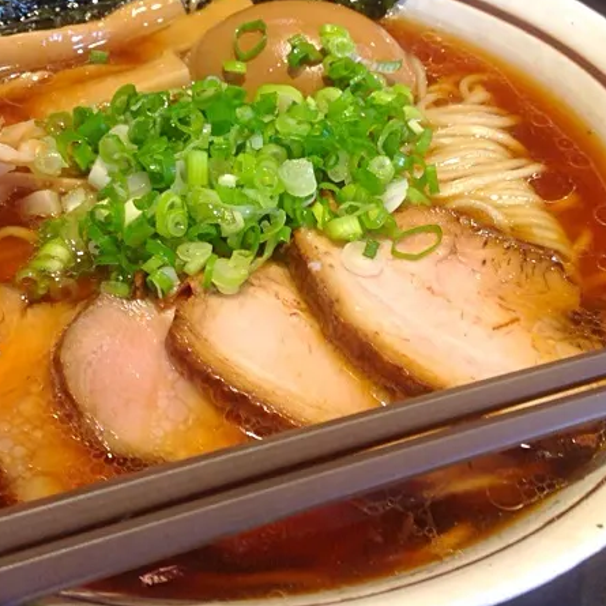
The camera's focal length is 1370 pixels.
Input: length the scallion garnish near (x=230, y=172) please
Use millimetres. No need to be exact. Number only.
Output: 86
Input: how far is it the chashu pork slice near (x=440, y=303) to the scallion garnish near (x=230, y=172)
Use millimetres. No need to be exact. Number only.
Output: 52
